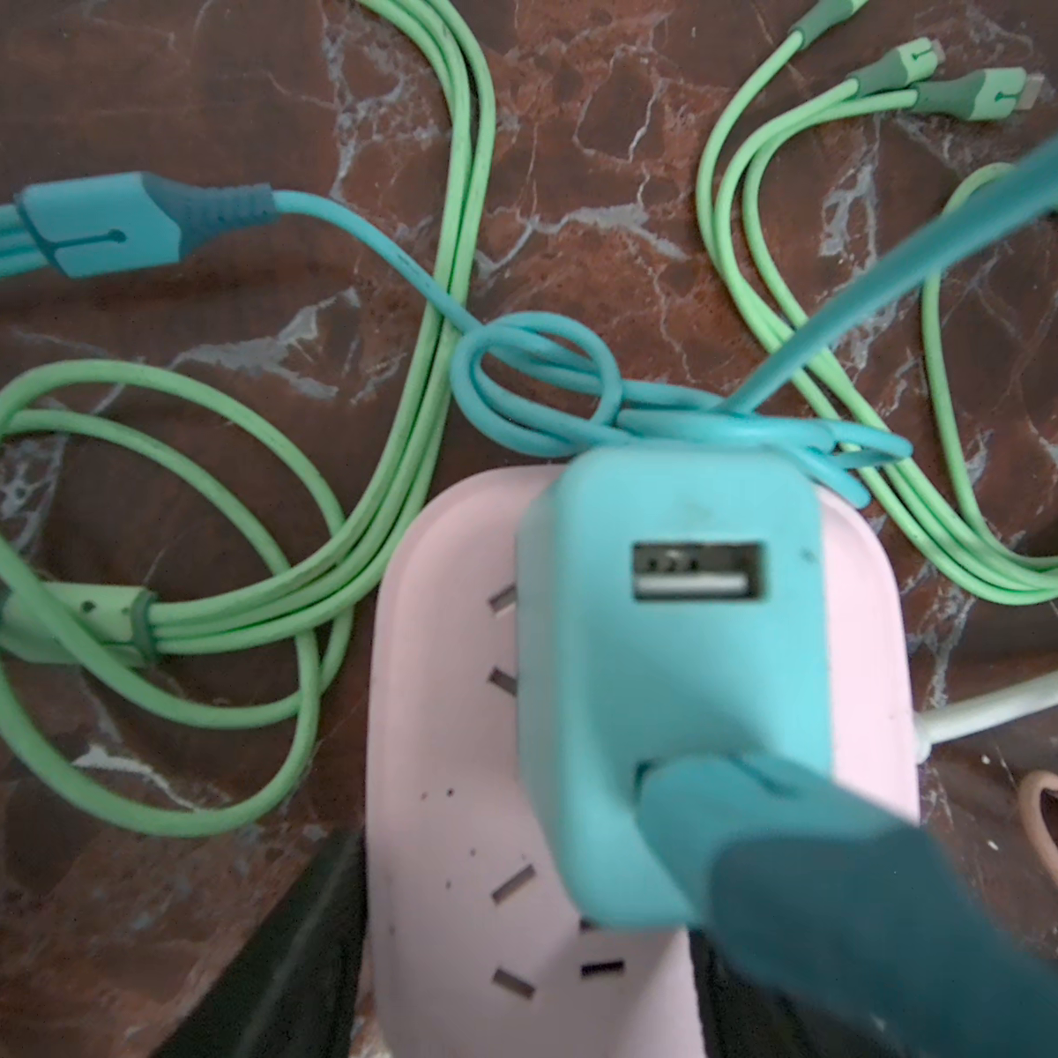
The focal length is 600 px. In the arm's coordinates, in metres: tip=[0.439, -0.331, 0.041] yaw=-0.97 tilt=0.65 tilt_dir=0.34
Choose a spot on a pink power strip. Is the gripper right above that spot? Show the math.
Pink power strip: at (498, 979)
Spot straight below the gripper: (522, 870)
Offset right in the picture ≈ -0.004 m
Offset up in the picture ≈ -0.013 m
Picture right, in the arm's axes = (cos(yaw), sin(yaw)) = (cos(-0.97), sin(-0.97)) = (0.565, -0.825)
Picture up, in the arm's axes = (-sin(yaw), cos(yaw)) = (0.825, 0.565)
Move = offset right × picture right + offset up × picture up = -0.004 × (0.565, -0.825) + (-0.013) × (0.825, 0.565) = (-0.013, -0.004) m
Goal = tip + move = (0.439, -0.331) + (-0.013, -0.004) = (0.426, -0.335) m
Length of the move = √((-0.013)² + (-0.004)²) = 0.014 m
Lined up (within 0.02 m)? 0.014 < 0.02, so yes
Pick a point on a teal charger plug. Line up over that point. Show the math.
Teal charger plug: at (674, 659)
Spot straight below the gripper: (522, 870)
Offset right in the picture ≈ 0.004 m
Offset up in the picture ≈ 0.032 m
Picture right, in the arm's axes = (cos(yaw), sin(yaw)) = (cos(-0.97), sin(-0.97)) = (0.565, -0.825)
Picture up, in the arm's axes = (-sin(yaw), cos(yaw)) = (0.825, 0.565)
Move = offset right × picture right + offset up × picture up = 0.004 × (0.565, -0.825) + 0.032 × (0.825, 0.565) = (0.029, 0.015) m
Goal = tip + move = (0.439, -0.331) + (0.029, 0.015) = (0.468, -0.316) m
Length of the move = √(0.029² + 0.015²) = 0.033 m
Lined up already (within 0.02 m)? 0.033 ≥ 0.02, so no
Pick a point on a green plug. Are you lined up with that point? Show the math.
Green plug: at (986, 93)
Spot straight below the gripper: (522, 870)
Offset right in the picture ≈ 0.131 m
Offset up in the picture ≈ 0.168 m
Picture right, in the arm's axes = (cos(yaw), sin(yaw)) = (cos(-0.97), sin(-0.97)) = (0.565, -0.825)
Picture up, in the arm's axes = (-sin(yaw), cos(yaw)) = (0.825, 0.565)
Move = offset right × picture right + offset up × picture up = 0.131 × (0.565, -0.825) + 0.168 × (0.825, 0.565) = (0.213, -0.013) m
Goal = tip + move = (0.439, -0.331) + (0.213, -0.013) = (0.652, -0.344) m
Length of the move = √(0.213² + (-0.013)²) = 0.213 m
Lined up (within 0.02 m)? 0.213 ≥ 0.02, so no
